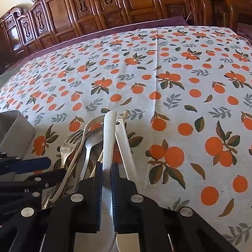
For this image, determine the depth of the long white ceramic spoon near (108, 135).
=> About 0.144m.
Along the optical axis, what's the offset from the surface at (123, 238) to the surface at (187, 158)?
=> About 0.061m.
Taking the surface at (199, 63) as the reference, how far behind it is the surface at (194, 23) in depth?
=> About 0.442m.
From the camera, how far is the surface at (59, 221)?
=> About 0.057m.
The surface at (16, 7): more than 2m from the lens or not? (Y/N)
=> N.
What is the direct line distance between the surface at (16, 7) and the long white ceramic spoon near (108, 135)?
=> About 1.890m.
